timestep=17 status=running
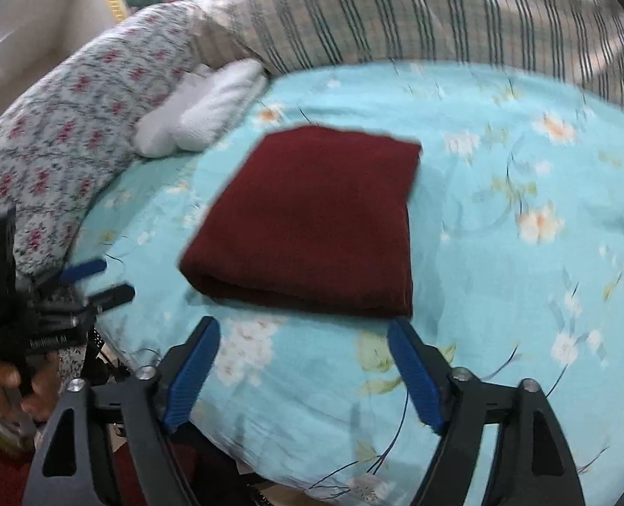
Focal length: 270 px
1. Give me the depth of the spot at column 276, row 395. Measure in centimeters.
The camera is separated from the spot at column 276, row 395 by 19.8 cm.
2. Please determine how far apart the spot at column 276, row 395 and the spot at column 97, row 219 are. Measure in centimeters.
The actual distance between the spot at column 276, row 395 and the spot at column 97, row 219 is close to 56.9 cm.
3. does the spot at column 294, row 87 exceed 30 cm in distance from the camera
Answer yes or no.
Yes.
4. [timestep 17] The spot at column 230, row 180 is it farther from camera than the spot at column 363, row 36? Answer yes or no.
No.
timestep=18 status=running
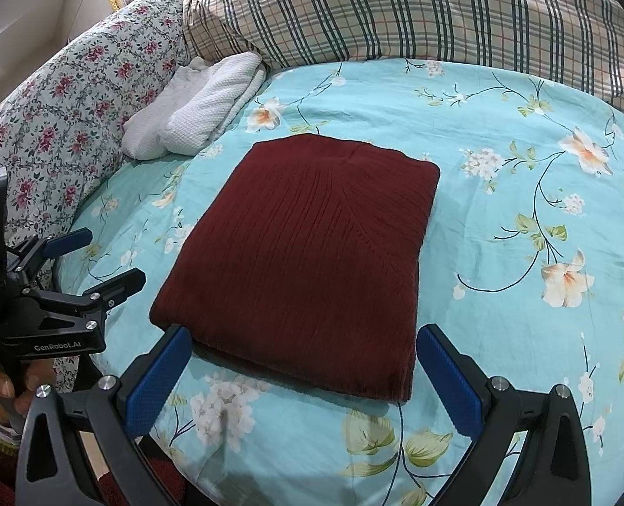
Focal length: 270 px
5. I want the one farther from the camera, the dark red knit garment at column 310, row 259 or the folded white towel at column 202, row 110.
Between the dark red knit garment at column 310, row 259 and the folded white towel at column 202, row 110, the more distant from the lens is the folded white towel.
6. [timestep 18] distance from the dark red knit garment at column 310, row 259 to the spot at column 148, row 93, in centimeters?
The Euclidean distance from the dark red knit garment at column 310, row 259 to the spot at column 148, row 93 measures 69.9 cm.
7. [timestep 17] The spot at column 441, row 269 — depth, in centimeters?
The distance between the lens and the spot at column 441, row 269 is 23.0 cm.
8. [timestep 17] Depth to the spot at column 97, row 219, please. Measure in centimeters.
Seen from the camera, the spot at column 97, row 219 lies at a depth of 46.5 cm.
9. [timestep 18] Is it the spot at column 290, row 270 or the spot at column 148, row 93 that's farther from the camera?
Comparing how far the spot at column 290, row 270 and the spot at column 148, row 93 are from the camera, the farther is the spot at column 148, row 93.
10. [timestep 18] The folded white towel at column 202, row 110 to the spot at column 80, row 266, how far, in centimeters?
In the real scene, the folded white towel at column 202, row 110 and the spot at column 80, row 266 are separated by 40.5 cm, point to point.
